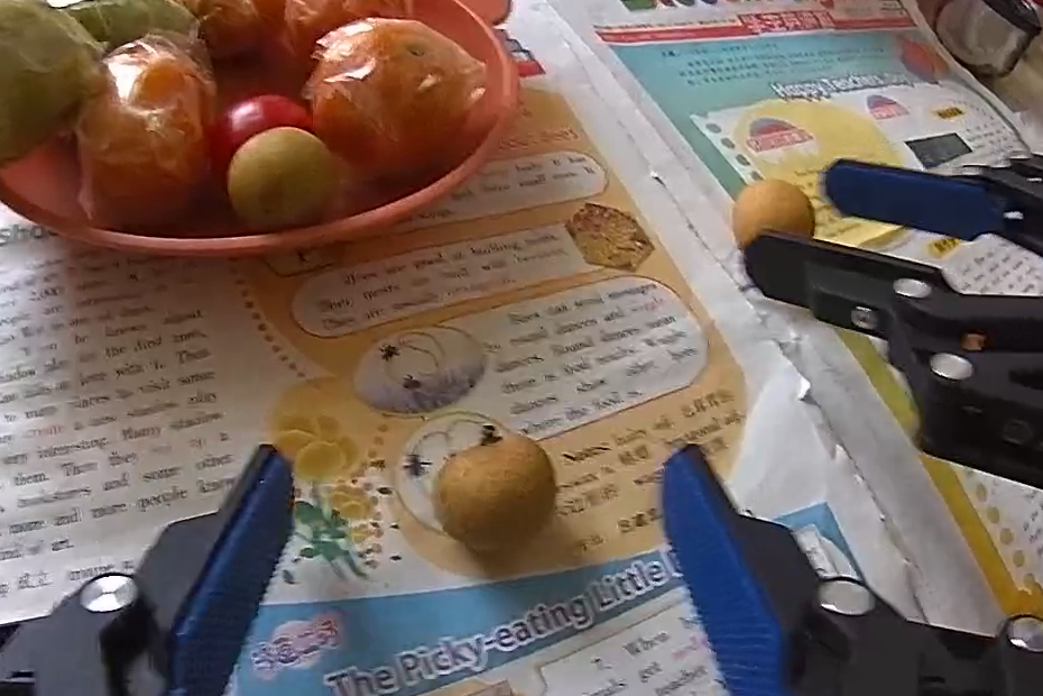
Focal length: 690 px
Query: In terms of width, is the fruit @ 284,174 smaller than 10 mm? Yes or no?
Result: no
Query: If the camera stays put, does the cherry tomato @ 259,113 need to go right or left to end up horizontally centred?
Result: right
